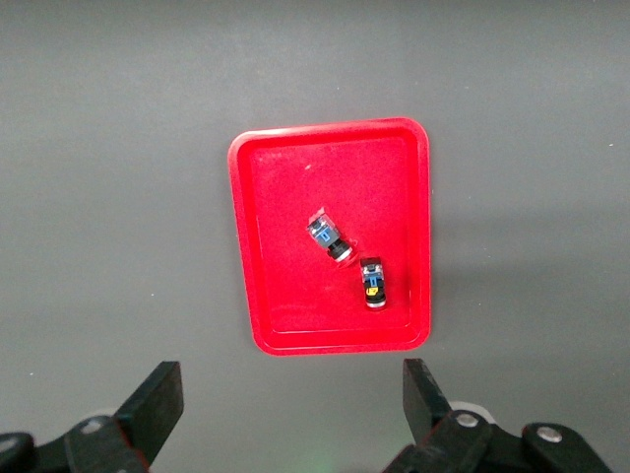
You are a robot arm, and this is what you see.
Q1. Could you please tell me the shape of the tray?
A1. A rectangle with rounded corners.

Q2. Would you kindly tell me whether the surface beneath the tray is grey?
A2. Yes, the surface beneath the tray is grey.

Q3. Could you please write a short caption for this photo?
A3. Two small objects lie in a red tray on a grey surface, with a black gripper at the bottom edge.

Q4. For this image, determine the depth of the tray at (276, 197). Give it in centimeters.
A4. 55

